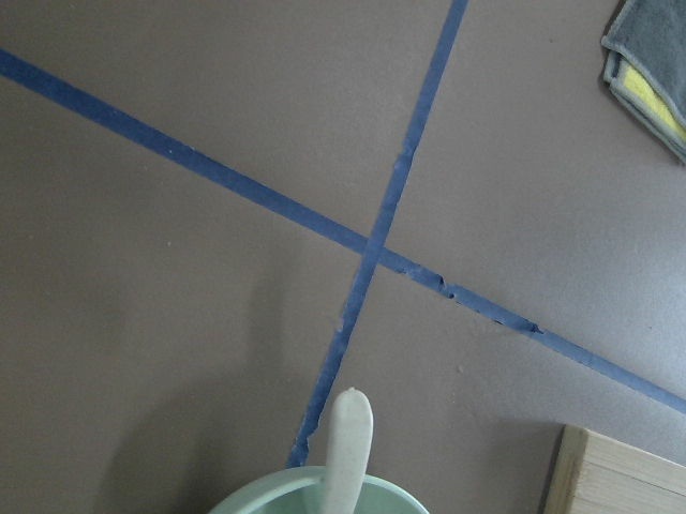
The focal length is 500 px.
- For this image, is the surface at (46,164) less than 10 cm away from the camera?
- no
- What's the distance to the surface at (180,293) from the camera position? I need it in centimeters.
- The depth is 23.0 cm.
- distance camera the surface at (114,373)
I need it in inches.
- It's 8.6 in away.
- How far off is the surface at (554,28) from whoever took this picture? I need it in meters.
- About 0.337 m from the camera.
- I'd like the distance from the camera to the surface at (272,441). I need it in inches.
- It's roughly 9.7 in from the lens.
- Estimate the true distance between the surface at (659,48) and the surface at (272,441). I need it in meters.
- Around 0.380 m, point to point.
